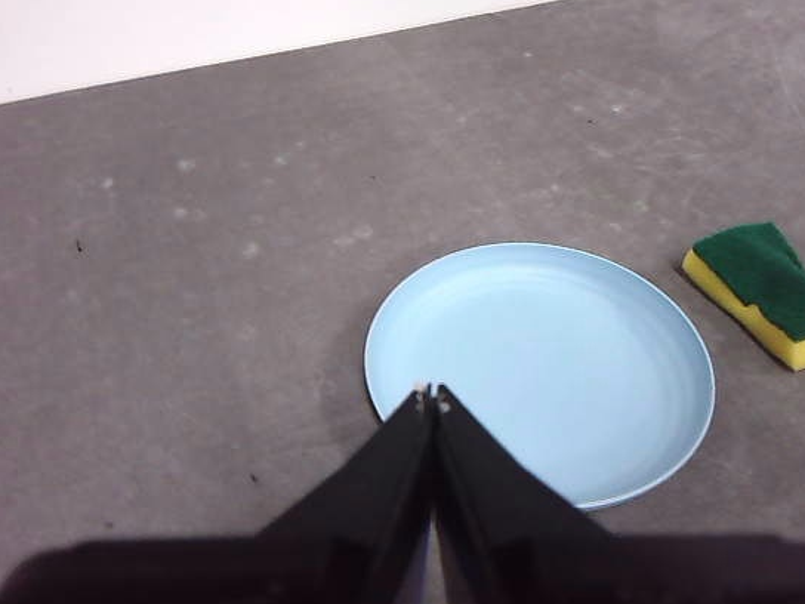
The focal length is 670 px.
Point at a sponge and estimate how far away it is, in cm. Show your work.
Pixel: (783, 292)
Edge pixels: (750, 334), (802, 264)
Size in the image = √((802 - 750)² + (334 - 264)²) = 87 px
True size ≈ 5.9 cm
Distance from the camera = focal length · true size / size in the image = 670 · 5.9 / 87 = 45.4 cm
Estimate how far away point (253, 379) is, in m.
0.42
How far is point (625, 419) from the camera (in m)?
0.39
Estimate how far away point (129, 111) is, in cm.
67.6
